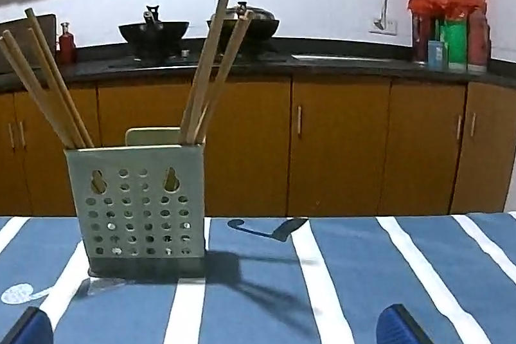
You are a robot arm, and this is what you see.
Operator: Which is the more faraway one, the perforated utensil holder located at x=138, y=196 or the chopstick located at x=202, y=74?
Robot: That would be the perforated utensil holder.
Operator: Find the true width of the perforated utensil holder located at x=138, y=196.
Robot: Maybe 128 millimetres.
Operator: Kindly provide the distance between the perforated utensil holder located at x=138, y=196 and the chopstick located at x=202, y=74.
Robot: It's about 131 millimetres.
